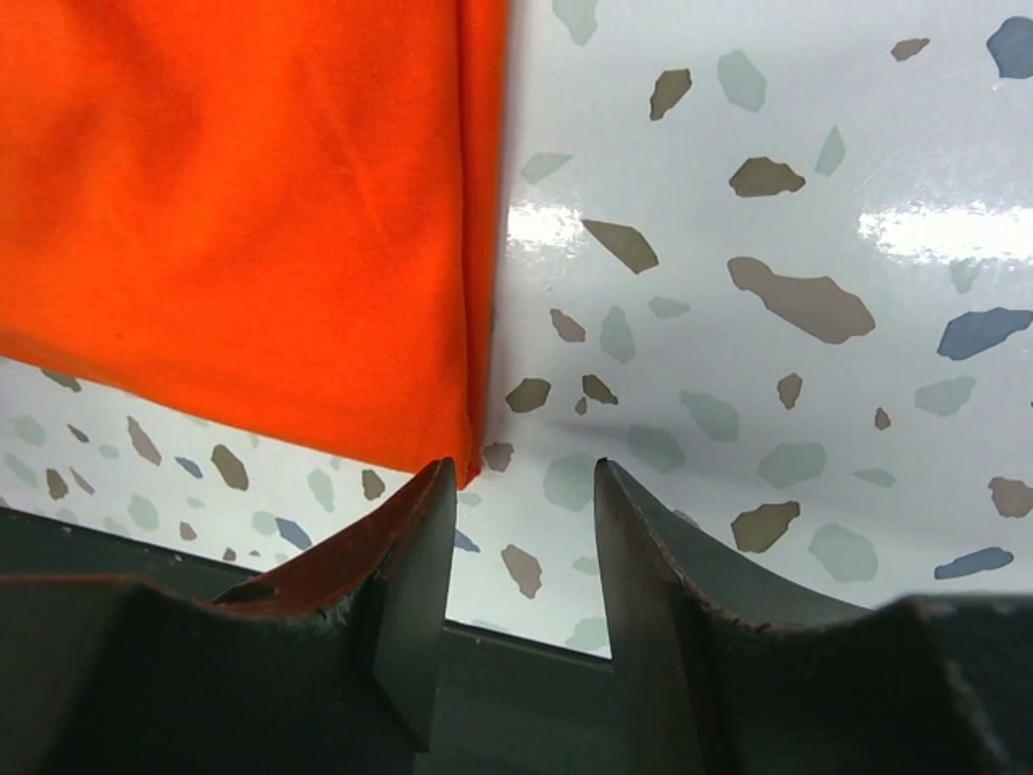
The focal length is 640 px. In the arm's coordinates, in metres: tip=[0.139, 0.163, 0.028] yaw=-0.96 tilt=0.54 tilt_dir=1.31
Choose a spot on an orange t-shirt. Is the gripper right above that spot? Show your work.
Orange t-shirt: at (249, 186)
Spot straight below the gripper: (554, 430)
Gap right in the image ≈ -0.070 m
Gap up in the image ≈ 0.060 m
Image right, in the arm's axes = (cos(yaw), sin(yaw)) = (cos(-0.96), sin(-0.96)) = (0.574, -0.819)
Image up, in the arm's axes = (-sin(yaw), cos(yaw)) = (0.819, 0.574)
Move = gap right * image right + gap up * image up = -0.070 * (0.574, -0.819) + 0.060 * (0.819, 0.574) = (0.009, 0.092) m
Target = tip + move = (0.139, 0.163) + (0.009, 0.092) = (0.148, 0.255) m
Length of the move = sqrt(0.009^2 + 0.092^2) = 0.092 m
Lined up (within 0.02 m)? 0.092 >= 0.02, so no
